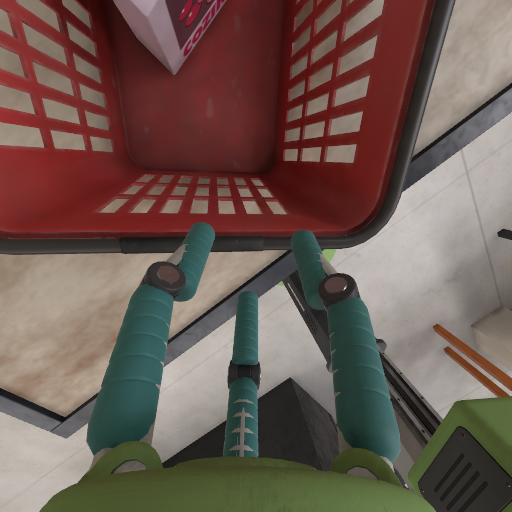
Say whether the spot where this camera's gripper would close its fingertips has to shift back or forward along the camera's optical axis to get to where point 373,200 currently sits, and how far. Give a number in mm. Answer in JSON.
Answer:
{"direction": "forward", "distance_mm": 48}

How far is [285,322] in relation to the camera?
167.7 cm

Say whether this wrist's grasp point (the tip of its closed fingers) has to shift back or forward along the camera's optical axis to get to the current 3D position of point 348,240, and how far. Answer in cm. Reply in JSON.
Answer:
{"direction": "forward", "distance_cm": 4.5}

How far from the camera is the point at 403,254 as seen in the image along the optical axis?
5.305 ft

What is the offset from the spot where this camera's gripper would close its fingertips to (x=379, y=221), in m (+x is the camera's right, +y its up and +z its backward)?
(0.096, 0.034, -0.043)

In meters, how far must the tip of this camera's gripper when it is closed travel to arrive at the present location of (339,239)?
0.082

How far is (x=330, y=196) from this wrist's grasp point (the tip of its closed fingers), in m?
0.137

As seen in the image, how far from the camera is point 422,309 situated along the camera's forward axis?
6.104 ft

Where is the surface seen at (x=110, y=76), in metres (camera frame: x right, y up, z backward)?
(-0.179, 0.221, -0.283)

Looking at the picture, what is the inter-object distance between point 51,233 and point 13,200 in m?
0.049

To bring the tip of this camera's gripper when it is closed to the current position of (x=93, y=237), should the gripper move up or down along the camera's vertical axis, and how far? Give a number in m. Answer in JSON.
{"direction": "up", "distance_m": 0.020}

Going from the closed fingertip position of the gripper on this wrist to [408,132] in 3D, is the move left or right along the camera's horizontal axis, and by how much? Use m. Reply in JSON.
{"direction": "right", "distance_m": 0.103}

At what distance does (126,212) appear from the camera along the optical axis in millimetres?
183

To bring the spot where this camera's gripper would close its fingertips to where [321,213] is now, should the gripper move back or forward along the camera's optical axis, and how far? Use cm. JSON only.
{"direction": "forward", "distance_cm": 8.1}

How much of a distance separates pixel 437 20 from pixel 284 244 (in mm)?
154

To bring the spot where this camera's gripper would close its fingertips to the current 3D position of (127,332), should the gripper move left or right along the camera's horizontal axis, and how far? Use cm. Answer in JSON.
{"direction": "left", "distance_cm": 3.3}

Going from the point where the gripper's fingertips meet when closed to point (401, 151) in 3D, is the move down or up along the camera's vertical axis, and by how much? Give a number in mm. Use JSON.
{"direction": "up", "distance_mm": 79}

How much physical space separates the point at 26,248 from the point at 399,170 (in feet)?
0.808

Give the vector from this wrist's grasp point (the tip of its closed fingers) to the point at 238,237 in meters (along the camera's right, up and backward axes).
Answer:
(-0.009, 0.021, -0.032)

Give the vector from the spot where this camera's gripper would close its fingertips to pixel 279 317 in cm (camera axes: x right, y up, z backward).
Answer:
(17.2, -43.3, -152.1)
